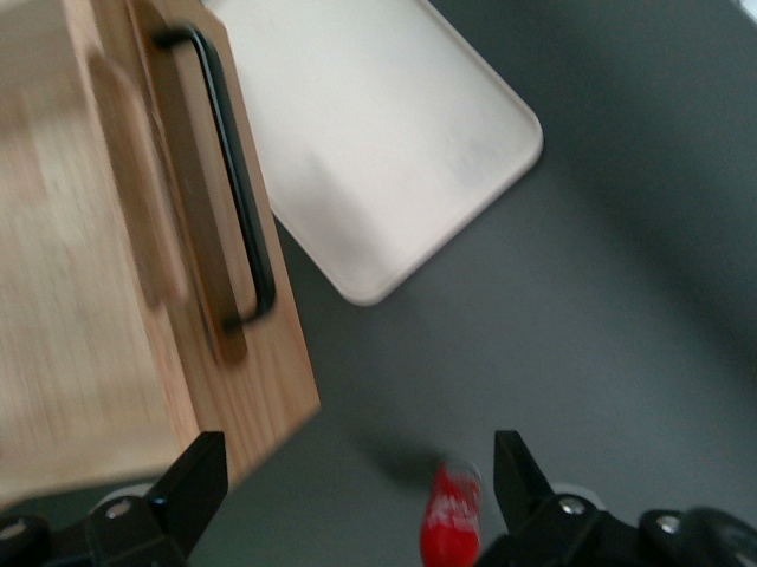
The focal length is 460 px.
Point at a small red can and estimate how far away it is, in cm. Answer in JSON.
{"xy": [450, 525], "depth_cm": 38.8}
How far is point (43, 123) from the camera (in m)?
0.308
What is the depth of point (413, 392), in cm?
50.4
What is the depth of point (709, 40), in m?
0.410
